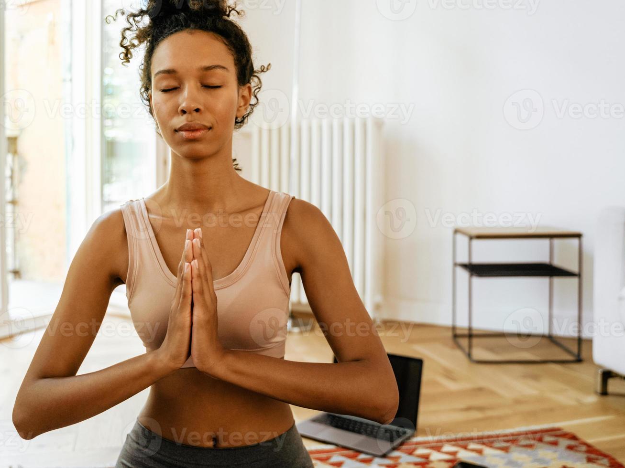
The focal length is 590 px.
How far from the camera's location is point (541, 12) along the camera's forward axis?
3225 millimetres

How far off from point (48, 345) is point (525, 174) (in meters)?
2.97

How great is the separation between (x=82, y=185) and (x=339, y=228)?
67.2 inches

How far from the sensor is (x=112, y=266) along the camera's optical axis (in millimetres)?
886

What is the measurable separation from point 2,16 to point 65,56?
2.47 ft

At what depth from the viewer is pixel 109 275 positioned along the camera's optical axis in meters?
0.89

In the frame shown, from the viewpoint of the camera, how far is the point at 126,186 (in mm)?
3930

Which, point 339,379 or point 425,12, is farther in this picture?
point 425,12

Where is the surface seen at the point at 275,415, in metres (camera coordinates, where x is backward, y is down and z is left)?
(-0.90, 0.28, 0.06)

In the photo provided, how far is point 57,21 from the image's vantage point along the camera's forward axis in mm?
3742

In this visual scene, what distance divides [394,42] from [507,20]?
653mm

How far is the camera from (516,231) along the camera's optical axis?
2.91 meters

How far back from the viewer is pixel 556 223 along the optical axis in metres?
3.27

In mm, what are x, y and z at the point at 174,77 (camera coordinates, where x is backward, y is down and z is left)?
(-851, -225, 199)

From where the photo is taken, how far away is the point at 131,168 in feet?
12.8

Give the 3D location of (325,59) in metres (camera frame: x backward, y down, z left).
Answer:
(-3.80, -1.12, -0.08)

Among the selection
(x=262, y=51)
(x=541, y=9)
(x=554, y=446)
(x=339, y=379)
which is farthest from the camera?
(x=262, y=51)

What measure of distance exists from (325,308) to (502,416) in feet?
4.93

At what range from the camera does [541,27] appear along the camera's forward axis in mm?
3229

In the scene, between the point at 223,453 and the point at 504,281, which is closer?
the point at 223,453

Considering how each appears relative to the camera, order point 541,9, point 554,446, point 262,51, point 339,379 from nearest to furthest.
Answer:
point 339,379 < point 554,446 < point 541,9 < point 262,51

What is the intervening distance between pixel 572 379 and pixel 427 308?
1.16 metres

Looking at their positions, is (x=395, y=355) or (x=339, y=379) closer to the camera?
(x=339, y=379)
